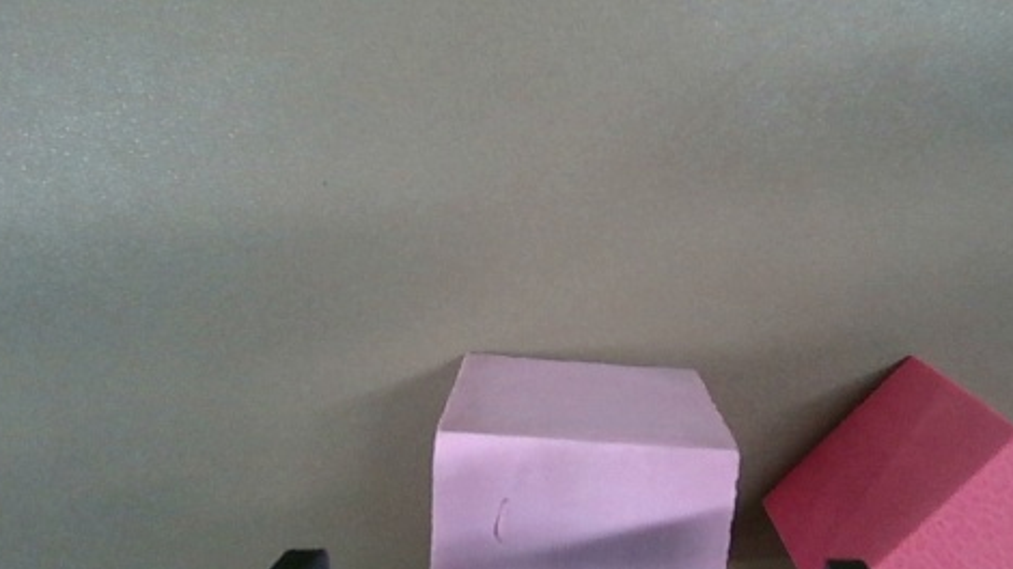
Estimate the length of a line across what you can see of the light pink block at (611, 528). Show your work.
Actual size: about 5.9 cm
Endpoints: (433, 521), (726, 534)
Size in the image = sqrt((726 - 433)^2 + (534 - 521)^2) = 293 px
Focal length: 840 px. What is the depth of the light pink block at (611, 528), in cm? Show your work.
Depth = focal length * actual size / size in the image = 840 * 5.9 / 293 = 16.9 cm
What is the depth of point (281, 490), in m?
0.225
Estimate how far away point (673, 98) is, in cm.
21.5
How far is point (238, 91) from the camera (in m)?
0.205
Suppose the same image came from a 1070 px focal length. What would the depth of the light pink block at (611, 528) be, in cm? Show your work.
Depth = focal length * actual size / size in the image = 1070 * 5.9 / 293 = 21.5 cm
